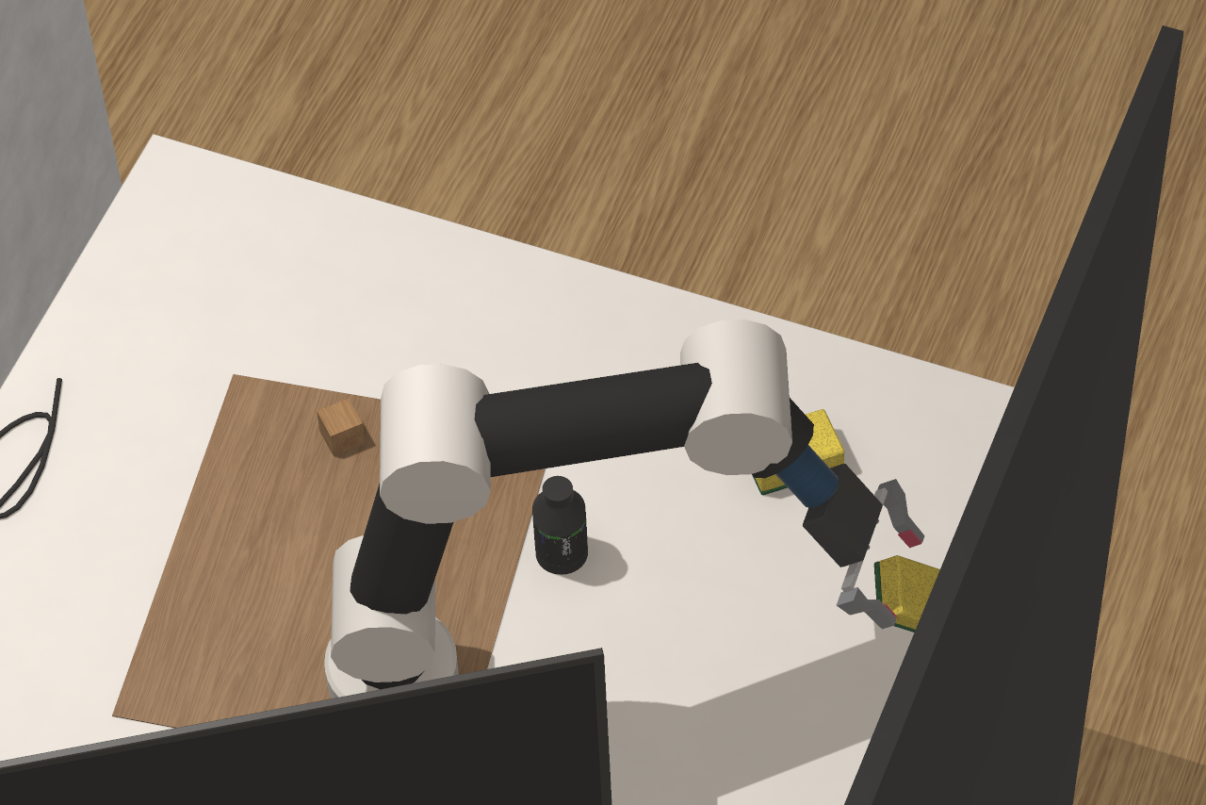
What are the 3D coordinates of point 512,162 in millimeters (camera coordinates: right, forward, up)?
(-125, 5188, 330)

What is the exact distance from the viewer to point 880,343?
196.37 inches

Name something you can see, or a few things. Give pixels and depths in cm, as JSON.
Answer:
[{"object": "block", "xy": [341, 427], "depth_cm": 381.1}]

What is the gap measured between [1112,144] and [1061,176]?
9.2 cm

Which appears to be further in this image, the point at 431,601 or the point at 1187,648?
the point at 1187,648

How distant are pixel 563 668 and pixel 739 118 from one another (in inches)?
86.49

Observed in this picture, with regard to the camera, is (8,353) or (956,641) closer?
(956,641)

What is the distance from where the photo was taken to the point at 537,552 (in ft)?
12.262

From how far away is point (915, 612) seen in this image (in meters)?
3.539

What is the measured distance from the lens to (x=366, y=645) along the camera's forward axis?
353.2cm

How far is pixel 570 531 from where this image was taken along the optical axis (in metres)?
3.686

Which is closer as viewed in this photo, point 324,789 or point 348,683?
point 324,789

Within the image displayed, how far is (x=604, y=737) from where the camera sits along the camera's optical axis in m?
3.228

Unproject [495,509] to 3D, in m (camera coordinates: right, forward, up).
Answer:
(-0.108, 3.790, -0.107)

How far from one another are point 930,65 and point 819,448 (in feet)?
5.225

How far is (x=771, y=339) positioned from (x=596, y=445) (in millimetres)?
198

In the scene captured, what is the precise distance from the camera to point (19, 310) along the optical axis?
13.275 feet

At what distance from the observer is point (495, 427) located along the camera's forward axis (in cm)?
334.4
